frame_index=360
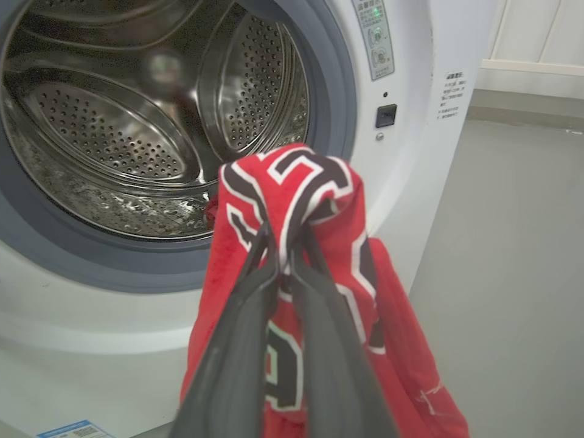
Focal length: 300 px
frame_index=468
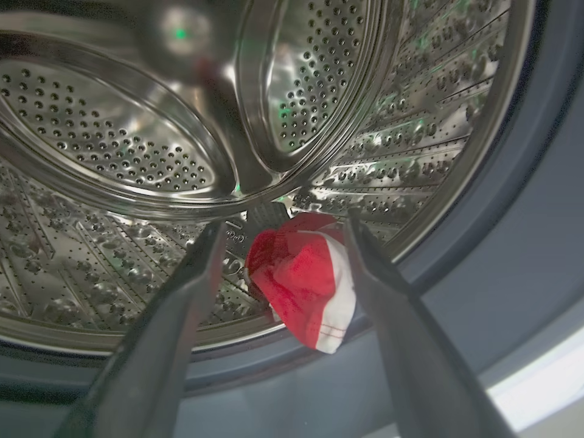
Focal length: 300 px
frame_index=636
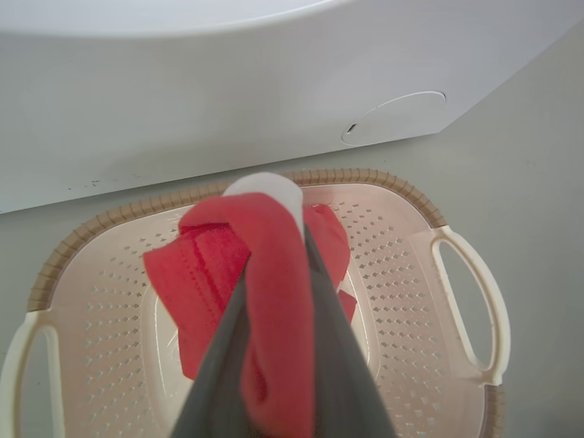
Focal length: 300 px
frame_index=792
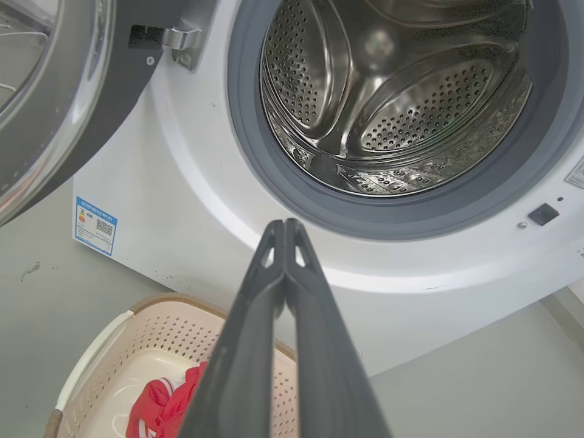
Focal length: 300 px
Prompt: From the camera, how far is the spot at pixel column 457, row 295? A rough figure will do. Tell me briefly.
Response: Estimated at 400 mm.

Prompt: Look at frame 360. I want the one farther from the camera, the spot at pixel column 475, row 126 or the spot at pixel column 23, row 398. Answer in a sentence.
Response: That's the spot at pixel column 475, row 126.

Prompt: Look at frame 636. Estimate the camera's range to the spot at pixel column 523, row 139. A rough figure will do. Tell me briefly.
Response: Estimated at 456 mm.

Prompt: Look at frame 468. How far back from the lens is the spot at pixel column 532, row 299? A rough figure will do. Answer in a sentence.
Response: It's roughly 153 mm from the lens.

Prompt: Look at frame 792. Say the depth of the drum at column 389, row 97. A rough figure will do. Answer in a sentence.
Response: The drum at column 389, row 97 sits about 650 mm away.

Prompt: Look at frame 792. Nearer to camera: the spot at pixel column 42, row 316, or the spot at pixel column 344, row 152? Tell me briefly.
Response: the spot at pixel column 42, row 316

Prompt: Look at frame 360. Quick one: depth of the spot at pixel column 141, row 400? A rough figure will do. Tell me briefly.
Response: Depth: 443 mm.

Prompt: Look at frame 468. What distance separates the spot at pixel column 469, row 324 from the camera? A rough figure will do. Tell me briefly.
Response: 175 mm.

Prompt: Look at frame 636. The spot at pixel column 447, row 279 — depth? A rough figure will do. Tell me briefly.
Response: Looks like 259 mm.

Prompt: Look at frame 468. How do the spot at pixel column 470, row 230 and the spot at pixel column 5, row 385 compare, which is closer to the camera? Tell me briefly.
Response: Looks like the spot at pixel column 5, row 385.

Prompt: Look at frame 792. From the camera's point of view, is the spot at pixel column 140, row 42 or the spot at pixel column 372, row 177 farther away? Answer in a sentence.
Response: I'd go with the spot at pixel column 372, row 177.

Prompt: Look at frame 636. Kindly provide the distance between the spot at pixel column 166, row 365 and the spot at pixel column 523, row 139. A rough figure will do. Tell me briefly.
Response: About 579 mm apart.

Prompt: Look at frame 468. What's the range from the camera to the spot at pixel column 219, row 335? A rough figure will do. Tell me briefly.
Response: Somewhere near 238 mm.

